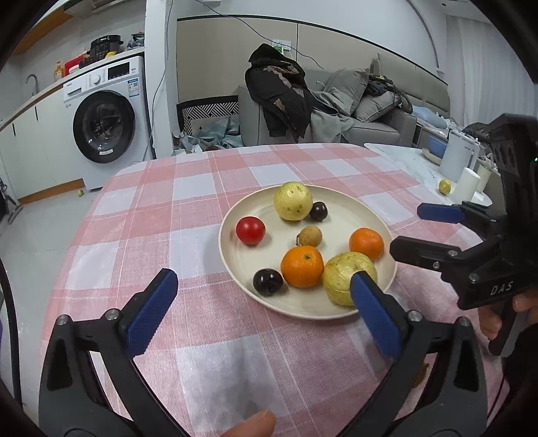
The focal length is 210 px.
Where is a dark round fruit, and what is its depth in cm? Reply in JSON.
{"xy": [268, 281], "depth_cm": 16.7}
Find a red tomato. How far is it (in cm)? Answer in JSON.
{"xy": [249, 229], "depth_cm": 21.5}
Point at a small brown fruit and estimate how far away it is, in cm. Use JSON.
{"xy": [311, 235], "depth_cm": 21.3}
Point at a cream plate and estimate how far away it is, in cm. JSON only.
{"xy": [348, 214], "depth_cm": 26.8}
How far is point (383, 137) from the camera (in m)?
1.282
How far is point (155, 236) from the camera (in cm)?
23.7
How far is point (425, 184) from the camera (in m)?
0.588
